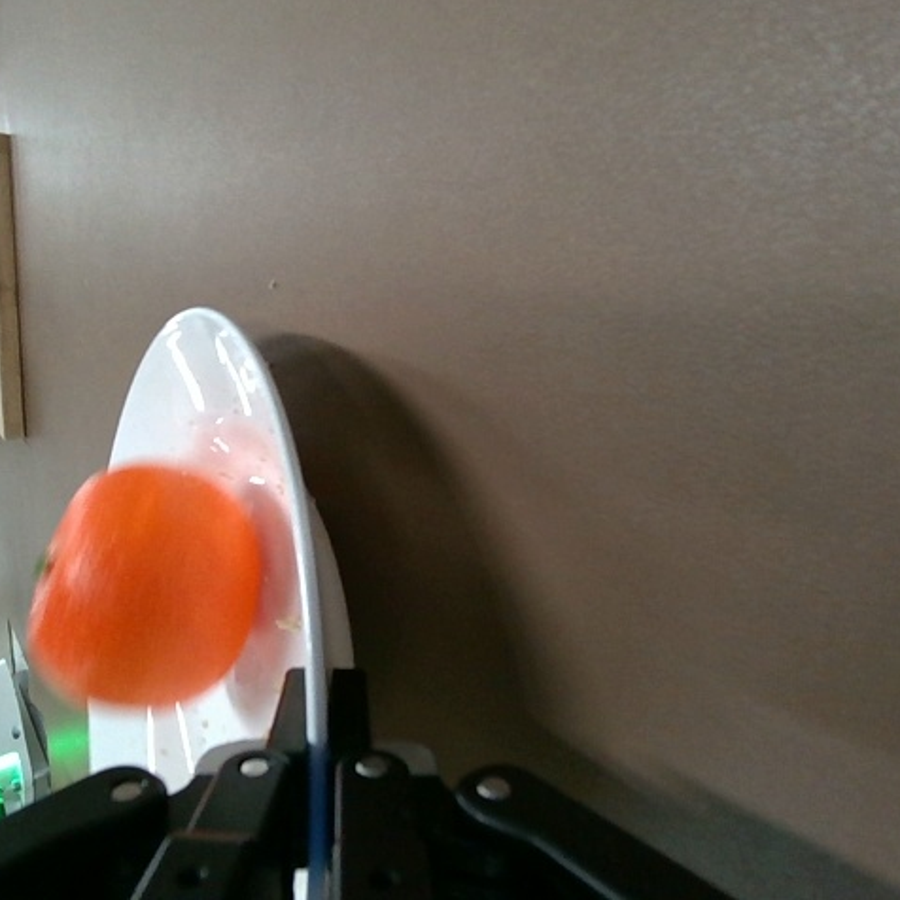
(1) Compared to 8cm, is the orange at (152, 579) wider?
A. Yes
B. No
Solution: B
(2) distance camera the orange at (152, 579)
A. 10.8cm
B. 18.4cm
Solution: B
